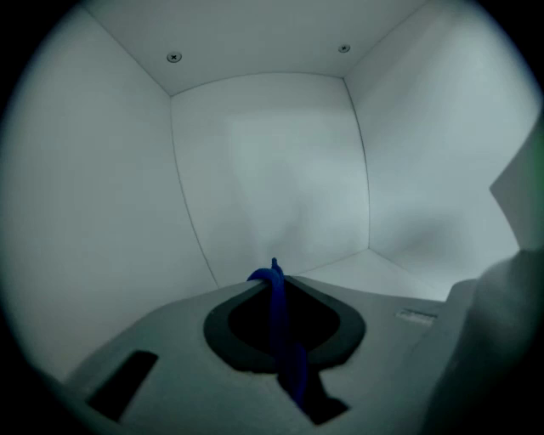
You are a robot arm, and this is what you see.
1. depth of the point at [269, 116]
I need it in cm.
13.3
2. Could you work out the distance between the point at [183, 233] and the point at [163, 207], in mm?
41
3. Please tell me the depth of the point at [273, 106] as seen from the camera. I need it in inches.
5.1
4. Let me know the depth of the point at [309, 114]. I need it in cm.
13.8
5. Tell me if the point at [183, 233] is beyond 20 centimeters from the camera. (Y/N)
N
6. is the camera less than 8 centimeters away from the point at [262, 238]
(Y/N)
N
